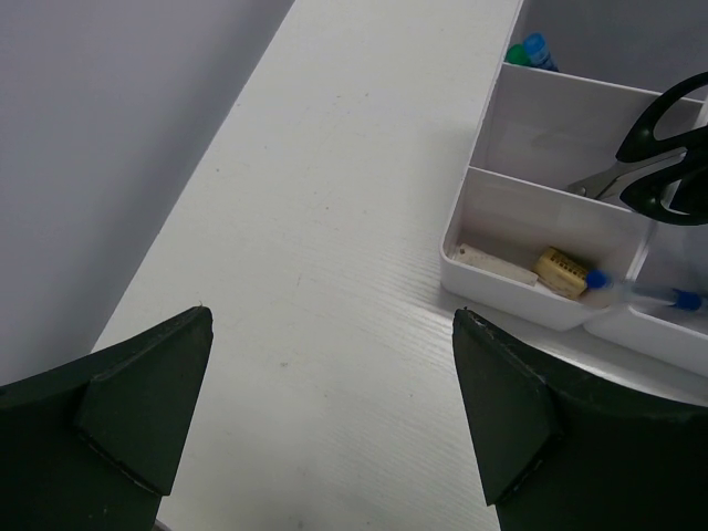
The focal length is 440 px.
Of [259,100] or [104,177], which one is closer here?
[104,177]

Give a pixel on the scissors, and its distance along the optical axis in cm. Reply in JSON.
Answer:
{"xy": [664, 145], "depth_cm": 19.5}

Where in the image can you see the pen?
(636, 290)

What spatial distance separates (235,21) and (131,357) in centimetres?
41.0

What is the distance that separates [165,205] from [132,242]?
45mm

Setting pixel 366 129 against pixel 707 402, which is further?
pixel 366 129

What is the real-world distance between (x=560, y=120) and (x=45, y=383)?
0.848 ft

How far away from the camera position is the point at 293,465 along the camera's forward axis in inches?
11.59

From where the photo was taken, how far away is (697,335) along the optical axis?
208 millimetres

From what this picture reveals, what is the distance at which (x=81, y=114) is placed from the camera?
0.312 meters

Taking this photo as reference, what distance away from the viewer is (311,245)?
0.341m

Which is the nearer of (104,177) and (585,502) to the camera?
(585,502)

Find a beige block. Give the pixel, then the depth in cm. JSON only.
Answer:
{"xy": [561, 271], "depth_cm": 27.1}

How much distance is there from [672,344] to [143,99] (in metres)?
0.407

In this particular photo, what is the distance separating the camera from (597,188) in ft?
0.761

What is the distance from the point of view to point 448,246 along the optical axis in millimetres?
264

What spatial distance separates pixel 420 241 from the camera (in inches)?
12.77

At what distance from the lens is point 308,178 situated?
14.19 inches

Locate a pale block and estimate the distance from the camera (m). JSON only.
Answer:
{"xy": [487, 258], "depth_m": 0.296}

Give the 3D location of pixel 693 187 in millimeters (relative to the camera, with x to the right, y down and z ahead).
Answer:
(161, -38, 199)

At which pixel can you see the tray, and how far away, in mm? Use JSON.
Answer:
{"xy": [520, 302], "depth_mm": 258}

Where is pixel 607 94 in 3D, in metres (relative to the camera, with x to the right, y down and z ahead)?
(0.129, -0.086, 0.212)
